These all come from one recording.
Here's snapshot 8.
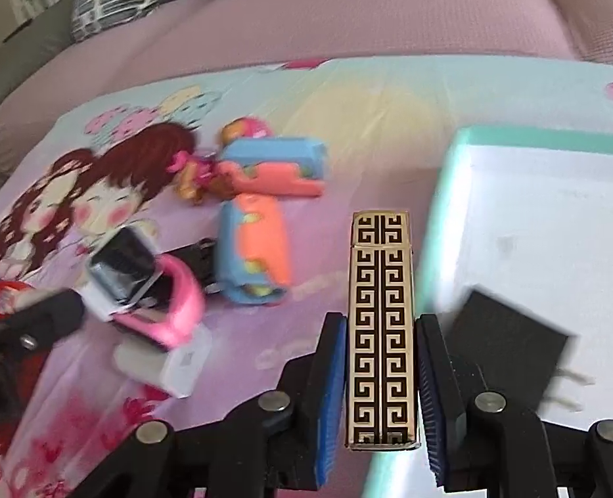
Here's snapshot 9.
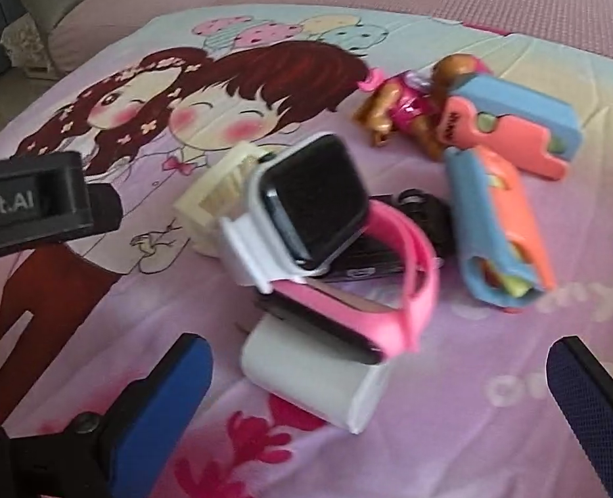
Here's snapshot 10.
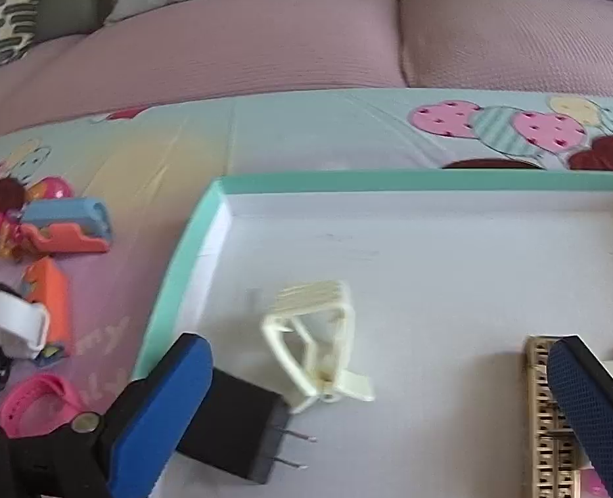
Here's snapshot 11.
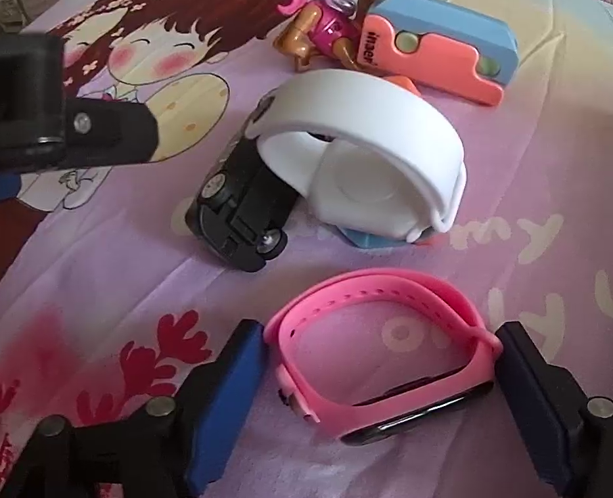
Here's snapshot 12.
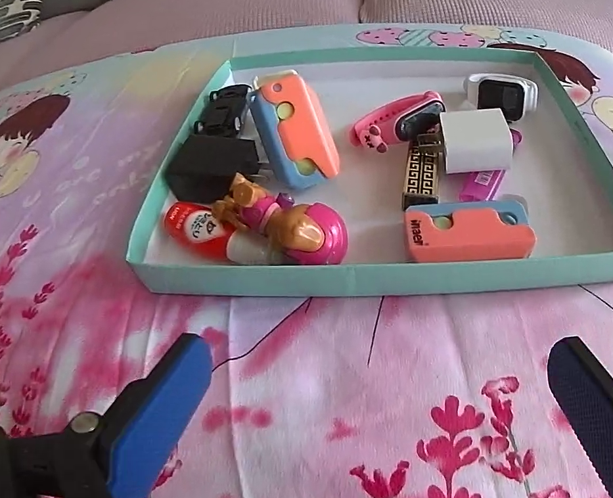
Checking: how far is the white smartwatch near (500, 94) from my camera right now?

Maybe 10.4 in.

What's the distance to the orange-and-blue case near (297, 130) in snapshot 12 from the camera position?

9.4 in or so.

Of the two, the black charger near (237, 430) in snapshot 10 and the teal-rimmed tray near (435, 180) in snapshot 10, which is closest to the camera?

The black charger is closest.

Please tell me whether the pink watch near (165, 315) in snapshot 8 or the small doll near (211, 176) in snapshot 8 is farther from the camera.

The small doll lies farther out.

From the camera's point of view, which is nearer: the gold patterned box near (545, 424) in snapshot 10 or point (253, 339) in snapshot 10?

The nearer one is the gold patterned box near (545, 424) in snapshot 10.

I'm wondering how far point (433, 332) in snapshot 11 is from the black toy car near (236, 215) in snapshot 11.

That's roughly 2.9 in.

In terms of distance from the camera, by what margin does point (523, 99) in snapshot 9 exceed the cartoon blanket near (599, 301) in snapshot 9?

Depth difference is 1.0 in.

